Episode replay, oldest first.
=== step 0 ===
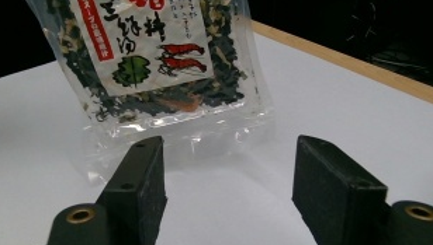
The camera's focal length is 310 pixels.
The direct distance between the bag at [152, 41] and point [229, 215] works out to 17.0 centimeters.
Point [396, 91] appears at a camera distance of 40.0 centimeters.
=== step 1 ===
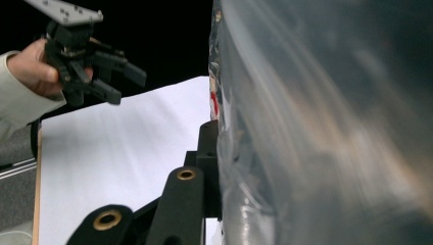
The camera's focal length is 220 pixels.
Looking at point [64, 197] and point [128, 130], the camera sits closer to point [64, 197].
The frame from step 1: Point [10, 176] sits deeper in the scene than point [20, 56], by 81.1 centimeters.
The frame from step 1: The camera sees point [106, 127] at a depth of 47.9 centimeters.
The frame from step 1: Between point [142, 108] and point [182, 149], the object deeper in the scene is point [142, 108].
